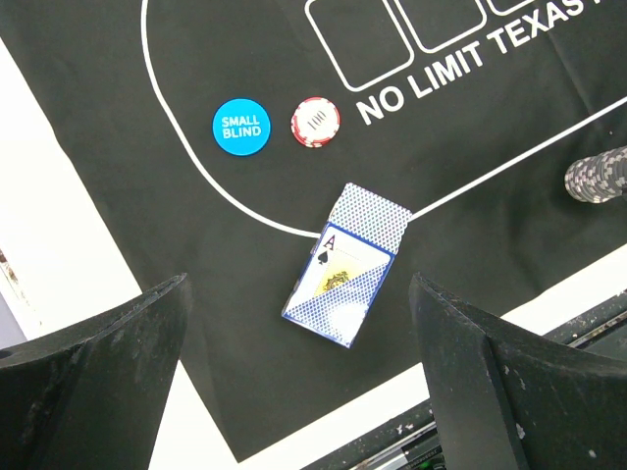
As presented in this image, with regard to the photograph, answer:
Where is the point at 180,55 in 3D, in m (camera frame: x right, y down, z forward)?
(-0.119, -0.160, 0.343)

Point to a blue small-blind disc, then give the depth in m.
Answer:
(241, 127), 0.343 m

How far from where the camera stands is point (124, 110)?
0.34 metres

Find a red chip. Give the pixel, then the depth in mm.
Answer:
(315, 121), 340 mm

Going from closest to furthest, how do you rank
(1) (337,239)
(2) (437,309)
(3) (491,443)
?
1. (3) (491,443)
2. (2) (437,309)
3. (1) (337,239)

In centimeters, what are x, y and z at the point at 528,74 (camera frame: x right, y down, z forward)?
(20.3, -15.2, 36.0)

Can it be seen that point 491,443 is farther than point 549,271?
No

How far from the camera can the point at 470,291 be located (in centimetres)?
35.5

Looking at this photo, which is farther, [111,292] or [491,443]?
[111,292]

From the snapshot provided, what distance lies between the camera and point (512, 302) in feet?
1.17

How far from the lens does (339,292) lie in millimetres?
329

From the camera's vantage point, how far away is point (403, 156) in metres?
0.35

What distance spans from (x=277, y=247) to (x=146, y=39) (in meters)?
0.22

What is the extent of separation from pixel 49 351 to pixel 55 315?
319mm

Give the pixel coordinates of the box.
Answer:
(346,266)

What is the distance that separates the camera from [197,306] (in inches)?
13.45

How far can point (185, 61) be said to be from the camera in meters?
0.34

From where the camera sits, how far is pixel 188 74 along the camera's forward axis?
34.3 centimetres

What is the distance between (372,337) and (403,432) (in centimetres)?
9.5

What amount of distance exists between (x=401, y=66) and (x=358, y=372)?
0.28 m
